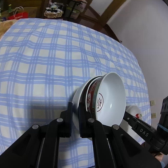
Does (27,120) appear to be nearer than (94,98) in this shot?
No

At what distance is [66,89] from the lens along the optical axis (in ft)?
0.62

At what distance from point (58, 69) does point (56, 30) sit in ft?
0.58

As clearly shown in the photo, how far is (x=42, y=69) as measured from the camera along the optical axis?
0.18m

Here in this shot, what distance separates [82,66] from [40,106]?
157 mm

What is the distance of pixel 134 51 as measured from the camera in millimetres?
1174

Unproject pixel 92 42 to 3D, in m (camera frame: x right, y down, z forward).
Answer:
(0.038, -0.174, 0.300)

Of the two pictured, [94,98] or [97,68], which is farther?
[97,68]

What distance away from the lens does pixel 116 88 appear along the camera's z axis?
0.18 m

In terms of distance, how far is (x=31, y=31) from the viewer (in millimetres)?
195

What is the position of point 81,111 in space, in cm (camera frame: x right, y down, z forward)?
(-0.2, 3.4, 9.4)

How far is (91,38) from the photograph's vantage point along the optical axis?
30.8 cm

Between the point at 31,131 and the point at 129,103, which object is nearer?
the point at 31,131

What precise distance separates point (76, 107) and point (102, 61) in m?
0.21

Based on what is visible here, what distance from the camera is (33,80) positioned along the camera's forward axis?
0.525ft

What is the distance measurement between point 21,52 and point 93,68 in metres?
0.22

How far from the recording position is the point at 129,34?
116.9 cm
